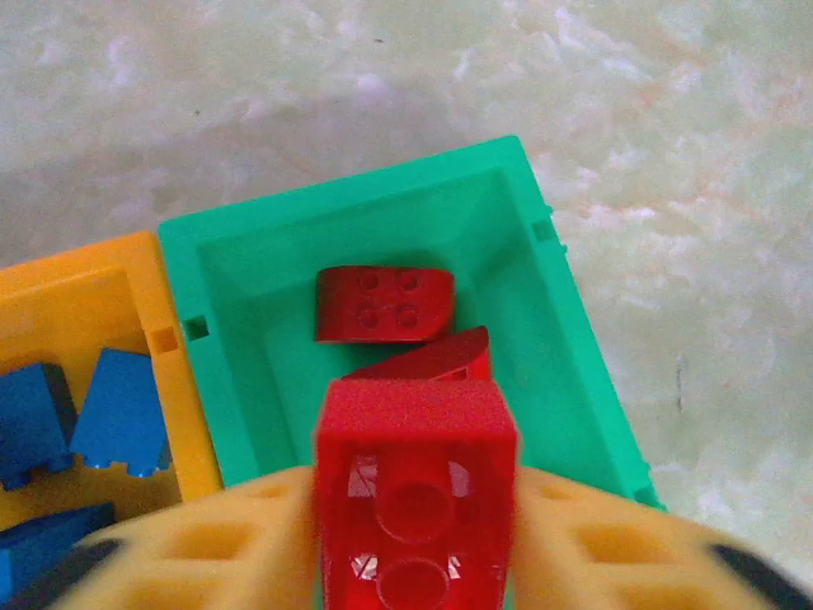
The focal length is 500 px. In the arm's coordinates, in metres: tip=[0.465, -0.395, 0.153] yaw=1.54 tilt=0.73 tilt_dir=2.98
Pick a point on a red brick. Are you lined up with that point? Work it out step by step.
Red brick: pixel (413, 445)
Where the gripper would land, going straight down: (412, 460)
Offset right in the image ≈ -0.002 m
Offset up in the image ≈ 0.004 m
Image right, in the arm's axes = (cos(yaw), sin(yaw)) = (cos(1.54), sin(1.54)) = (0.031, 1.000)
Image up, in the arm's axes = (-sin(yaw), cos(yaw)) = (-1.000, 0.031)
Move = offset right × image right + offset up × image up = -0.002 × (0.031, 1.000) + 0.004 × (-1.000, 0.031) = (-0.004, -0.002) m
New position = tip + move = (0.465, -0.395) + (-0.004, -0.002) = (0.461, -0.397) m
Distance to move = √((-0.004)² + (-0.002)²) = 0.004 m
Lined up (within 0.02 m)? 0.004 < 0.02, so yes
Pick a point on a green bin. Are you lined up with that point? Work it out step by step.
Green bin: pixel (587, 369)
Where the gripper would land, going straight down: (412, 460)
Offset right in the image ≈ 0.061 m
Offset up in the image ≈ 0.023 m
Image right, in the arm's axes = (cos(yaw), sin(yaw)) = (cos(1.54), sin(1.54)) = (0.031, 1.000)
Image up, in the arm's axes = (-sin(yaw), cos(yaw)) = (-1.000, 0.031)
Move = offset right × image right + offset up × image up = 0.061 × (0.031, 1.000) + 0.023 × (-1.000, 0.031) = (-0.021, 0.062) m
New position = tip + move = (0.465, -0.395) + (-0.021, 0.062) = (0.444, -0.333) m
Distance to move = √((-0.021)² + 0.062²) = 0.065 m
Lined up (within 0.02 m)? 0.065 ≥ 0.02, so no
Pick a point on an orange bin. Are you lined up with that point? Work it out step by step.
Orange bin: pixel (76, 286)
Where the gripper would land, going straight down: (412, 460)
Offset right in the image ≈ -0.095 m
Offset up in the image ≈ 0.044 m
Image right, in the arm's axes = (cos(yaw), sin(yaw)) = (cos(1.54), sin(1.54)) = (0.031, 1.000)
Image up, in the arm's axes = (-sin(yaw), cos(yaw)) = (-1.000, 0.031)
Move = offset right × image right + offset up × image up = -0.095 × (0.031, 1.000) + 0.044 × (-1.000, 0.031) = (-0.047, -0.094) m
New position = tip + move = (0.465, -0.395) + (-0.047, -0.094) = (0.418, -0.489) m
Distance to move = √((-0.047)² + (-0.094)²) = 0.105 m
Lined up (within 0.02 m)? 0.105 ≥ 0.02, so no
